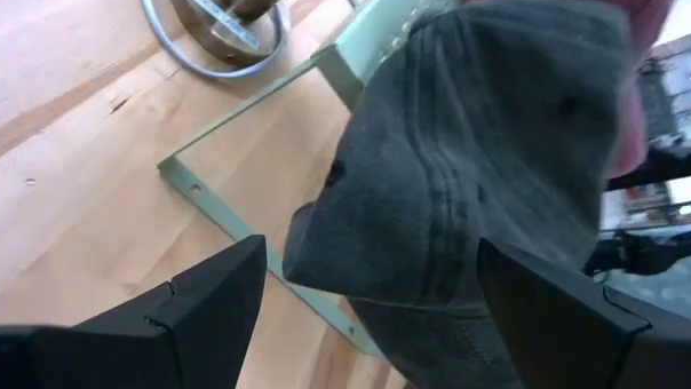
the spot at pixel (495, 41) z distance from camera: 0.139 m.
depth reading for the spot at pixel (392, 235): 0.112 m.
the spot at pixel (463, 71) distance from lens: 0.137 m.
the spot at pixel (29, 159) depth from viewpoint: 0.176 m.
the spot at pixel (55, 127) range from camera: 0.187 m.
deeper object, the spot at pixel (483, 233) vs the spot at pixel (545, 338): The spot at pixel (483, 233).
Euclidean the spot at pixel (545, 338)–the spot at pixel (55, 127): 0.230 m.
